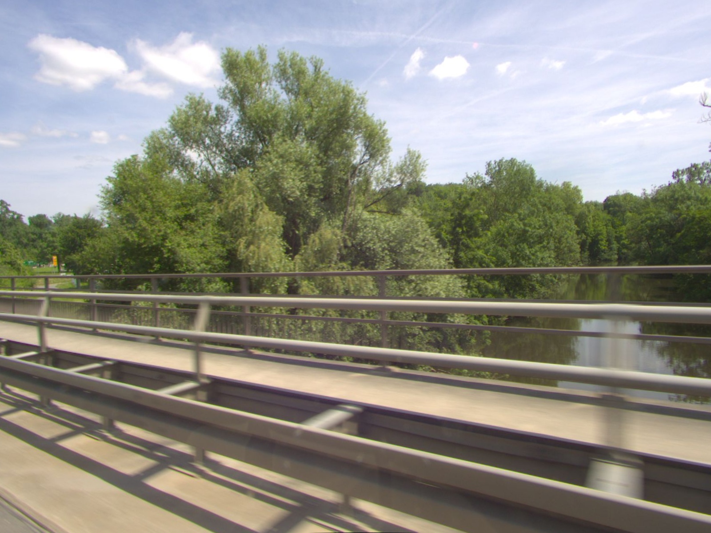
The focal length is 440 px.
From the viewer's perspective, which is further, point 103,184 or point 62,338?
point 103,184

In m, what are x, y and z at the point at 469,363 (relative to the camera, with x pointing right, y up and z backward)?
(6.72, -5.46, -25.31)

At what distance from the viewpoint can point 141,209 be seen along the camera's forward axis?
17.2 m

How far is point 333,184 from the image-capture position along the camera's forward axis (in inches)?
867

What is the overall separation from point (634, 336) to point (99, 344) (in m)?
8.41

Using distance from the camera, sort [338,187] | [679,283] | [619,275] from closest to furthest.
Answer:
1. [619,275]
2. [338,187]
3. [679,283]

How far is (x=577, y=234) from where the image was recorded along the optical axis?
65.0m

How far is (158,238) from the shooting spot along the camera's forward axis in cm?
1650

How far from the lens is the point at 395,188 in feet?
79.2

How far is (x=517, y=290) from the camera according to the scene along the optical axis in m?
46.7

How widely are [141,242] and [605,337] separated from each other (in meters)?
16.2

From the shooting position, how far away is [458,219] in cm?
3043

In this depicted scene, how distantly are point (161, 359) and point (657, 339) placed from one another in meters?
6.38

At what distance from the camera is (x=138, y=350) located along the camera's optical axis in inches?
295

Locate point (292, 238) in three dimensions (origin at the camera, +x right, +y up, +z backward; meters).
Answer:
(-3.04, 1.31, -21.15)

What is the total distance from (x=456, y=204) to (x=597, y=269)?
27625 millimetres

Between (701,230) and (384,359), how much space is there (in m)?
50.9

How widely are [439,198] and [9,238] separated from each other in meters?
64.5

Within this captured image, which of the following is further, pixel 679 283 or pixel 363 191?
pixel 679 283

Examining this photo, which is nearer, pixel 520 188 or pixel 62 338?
pixel 62 338

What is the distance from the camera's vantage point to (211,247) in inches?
740

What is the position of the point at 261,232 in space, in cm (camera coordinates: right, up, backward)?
(-335, 115, -1562)

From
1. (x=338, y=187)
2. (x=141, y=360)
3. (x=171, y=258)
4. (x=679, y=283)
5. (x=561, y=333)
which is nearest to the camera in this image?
(x=561, y=333)
